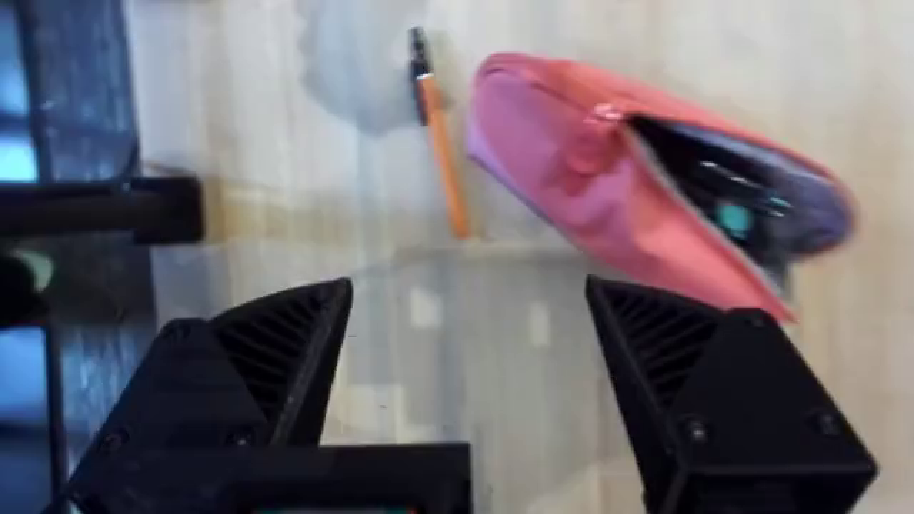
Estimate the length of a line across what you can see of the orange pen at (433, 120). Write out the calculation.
Actual span ~ 14.7 cm
Opposite edges: (411, 30), (463, 237)
Span in the image = sqrt((463 - 411)**2 + (237 - 30)**2) = 213 px
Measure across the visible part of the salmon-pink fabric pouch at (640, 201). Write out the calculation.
Actual span ~ 10.3 cm
Opposite edges: (611, 265), (687, 103)
Span in the image = sqrt((687 - 611)**2 + (265 - 103)**2) = 179 px
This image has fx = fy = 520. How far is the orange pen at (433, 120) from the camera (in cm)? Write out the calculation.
Depth = focal length * actual span / span in the image = 520 * 14.7 / 213 = 35.9 cm
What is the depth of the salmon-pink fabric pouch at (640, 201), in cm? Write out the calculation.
Depth = focal length * actual span / span in the image = 520 * 10.3 / 179 = 29.9 cm
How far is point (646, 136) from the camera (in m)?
0.29
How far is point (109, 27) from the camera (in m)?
1.19
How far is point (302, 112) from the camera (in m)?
0.36
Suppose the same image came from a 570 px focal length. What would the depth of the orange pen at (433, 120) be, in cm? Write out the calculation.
Depth = focal length * actual span / span in the image = 570 * 14.7 / 213 = 39.3 cm
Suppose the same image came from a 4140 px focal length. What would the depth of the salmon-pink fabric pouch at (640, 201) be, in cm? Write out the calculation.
Depth = focal length * actual span / span in the image = 4140 * 10.3 / 179 = 238.2 cm
